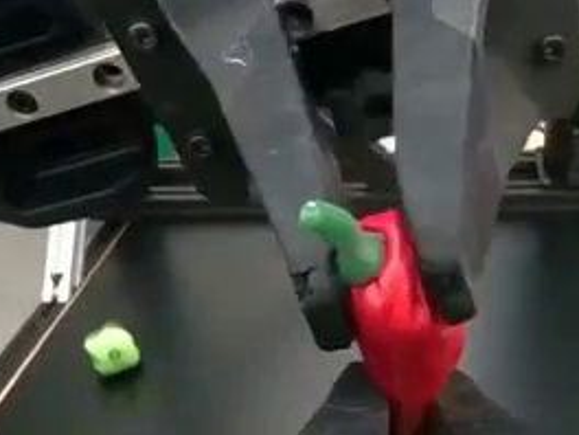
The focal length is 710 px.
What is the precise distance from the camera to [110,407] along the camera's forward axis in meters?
0.406

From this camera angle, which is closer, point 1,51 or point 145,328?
point 1,51

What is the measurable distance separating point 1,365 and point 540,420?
0.324 metres

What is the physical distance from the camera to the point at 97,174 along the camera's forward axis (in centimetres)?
17.2

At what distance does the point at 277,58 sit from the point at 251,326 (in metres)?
0.361

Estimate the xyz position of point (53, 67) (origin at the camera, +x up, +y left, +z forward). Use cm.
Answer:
(3.0, 4.8, 15.5)

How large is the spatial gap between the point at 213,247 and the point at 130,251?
0.215 ft

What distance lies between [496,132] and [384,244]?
0.033 metres

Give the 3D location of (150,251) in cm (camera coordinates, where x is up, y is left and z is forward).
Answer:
(-2.7, 10.4, 55.1)

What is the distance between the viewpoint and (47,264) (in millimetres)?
523

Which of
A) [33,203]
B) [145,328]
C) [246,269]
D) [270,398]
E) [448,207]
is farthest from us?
[246,269]

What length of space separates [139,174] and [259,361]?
270mm

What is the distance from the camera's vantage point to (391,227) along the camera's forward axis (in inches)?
3.41

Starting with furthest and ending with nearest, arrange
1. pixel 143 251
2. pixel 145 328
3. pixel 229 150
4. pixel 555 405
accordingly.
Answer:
1. pixel 143 251
2. pixel 145 328
3. pixel 555 405
4. pixel 229 150

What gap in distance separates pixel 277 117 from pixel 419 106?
0.065 feet

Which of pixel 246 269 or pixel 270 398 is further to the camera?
pixel 246 269

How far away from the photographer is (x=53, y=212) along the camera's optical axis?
0.171m

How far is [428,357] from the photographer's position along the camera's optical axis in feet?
0.284

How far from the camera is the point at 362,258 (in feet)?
0.275

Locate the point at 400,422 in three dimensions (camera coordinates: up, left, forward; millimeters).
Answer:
(-27, -14, 91)

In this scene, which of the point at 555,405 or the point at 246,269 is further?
the point at 246,269

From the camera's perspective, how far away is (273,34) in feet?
0.354

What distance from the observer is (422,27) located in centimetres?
9.6
